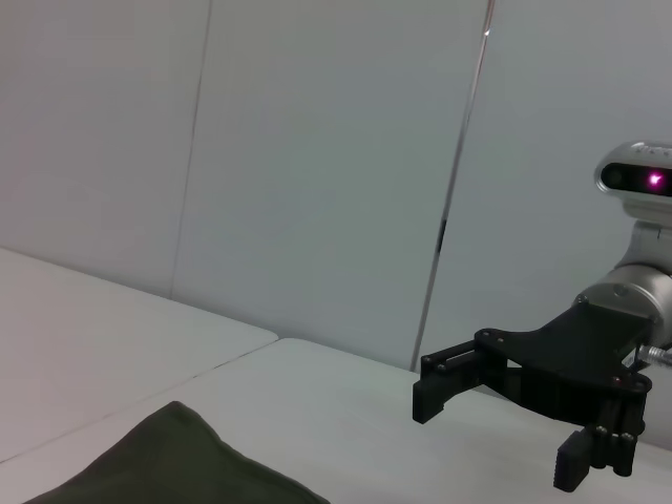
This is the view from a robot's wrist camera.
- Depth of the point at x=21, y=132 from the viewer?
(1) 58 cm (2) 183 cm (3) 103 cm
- (3) 103 cm
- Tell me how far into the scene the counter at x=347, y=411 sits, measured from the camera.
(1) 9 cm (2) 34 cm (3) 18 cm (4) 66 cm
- (4) 66 cm
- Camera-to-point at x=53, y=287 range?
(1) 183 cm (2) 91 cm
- (2) 91 cm
